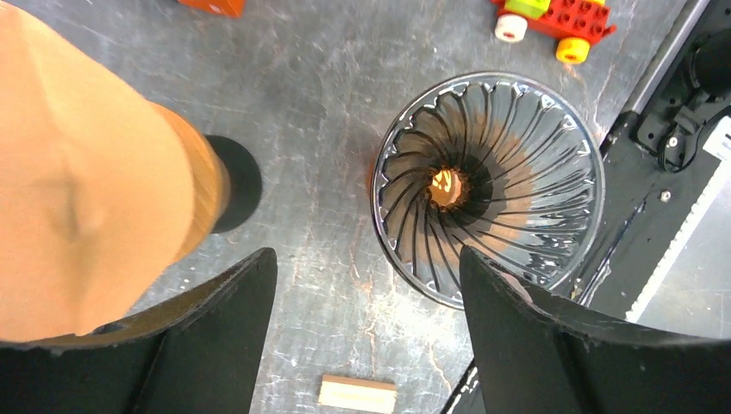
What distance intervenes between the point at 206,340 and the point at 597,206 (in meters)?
0.167

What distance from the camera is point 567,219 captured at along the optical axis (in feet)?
0.598

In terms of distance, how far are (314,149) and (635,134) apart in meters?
0.320

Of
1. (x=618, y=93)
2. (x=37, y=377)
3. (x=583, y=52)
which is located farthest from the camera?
(x=618, y=93)

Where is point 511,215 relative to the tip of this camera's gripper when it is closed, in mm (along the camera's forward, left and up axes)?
(61, -81, 15)

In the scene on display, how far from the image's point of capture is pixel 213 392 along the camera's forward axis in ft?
0.288

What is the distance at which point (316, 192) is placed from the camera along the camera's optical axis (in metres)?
0.358

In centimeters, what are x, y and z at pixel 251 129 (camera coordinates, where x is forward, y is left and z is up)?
(34.8, 11.2, 7.3)

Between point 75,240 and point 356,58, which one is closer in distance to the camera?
point 75,240

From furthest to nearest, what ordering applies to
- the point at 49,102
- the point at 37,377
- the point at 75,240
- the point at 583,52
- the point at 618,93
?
the point at 618,93
the point at 583,52
the point at 75,240
the point at 49,102
the point at 37,377

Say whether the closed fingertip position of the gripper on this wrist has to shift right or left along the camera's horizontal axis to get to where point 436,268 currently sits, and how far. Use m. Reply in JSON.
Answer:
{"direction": "right", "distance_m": 0.035}

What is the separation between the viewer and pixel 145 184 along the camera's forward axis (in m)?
0.152

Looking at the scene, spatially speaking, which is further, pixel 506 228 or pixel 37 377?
pixel 506 228

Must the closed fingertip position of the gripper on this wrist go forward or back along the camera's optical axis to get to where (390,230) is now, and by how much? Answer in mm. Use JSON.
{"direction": "forward", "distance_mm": 24}

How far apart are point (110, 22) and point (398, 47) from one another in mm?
260

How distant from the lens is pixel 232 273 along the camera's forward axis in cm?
11.1

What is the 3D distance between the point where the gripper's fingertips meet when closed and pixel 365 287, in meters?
0.229

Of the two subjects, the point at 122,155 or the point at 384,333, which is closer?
the point at 122,155

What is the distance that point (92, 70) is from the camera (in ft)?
0.427

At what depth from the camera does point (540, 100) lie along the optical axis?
0.559 feet

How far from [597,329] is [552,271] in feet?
0.382

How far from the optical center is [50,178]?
176 millimetres

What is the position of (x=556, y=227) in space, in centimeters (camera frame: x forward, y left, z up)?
(18.7, -9.3, -1.0)

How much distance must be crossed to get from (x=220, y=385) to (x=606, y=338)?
86 mm

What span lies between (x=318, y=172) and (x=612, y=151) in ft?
0.975

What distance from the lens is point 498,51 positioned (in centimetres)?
35.9

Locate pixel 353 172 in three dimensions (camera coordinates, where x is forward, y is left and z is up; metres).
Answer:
(0.358, 0.018, 0.034)
